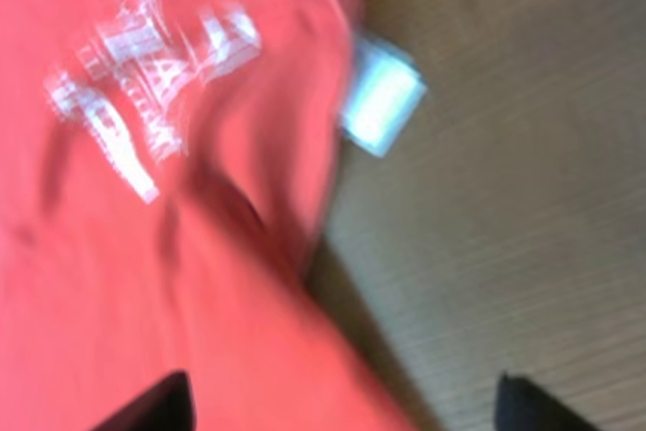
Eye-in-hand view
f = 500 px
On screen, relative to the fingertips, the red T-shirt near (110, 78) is higher.
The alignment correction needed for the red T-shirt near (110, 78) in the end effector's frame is 0.121 m left and 0.032 m up.
